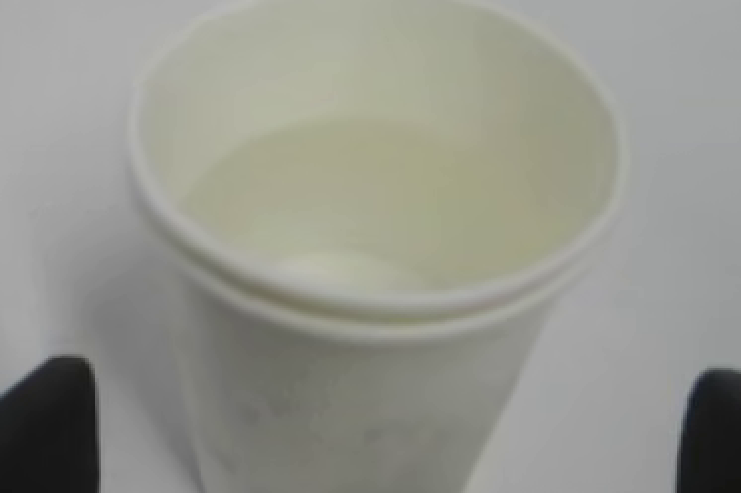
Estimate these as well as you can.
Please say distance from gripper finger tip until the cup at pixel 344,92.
It's 7.0 centimeters.
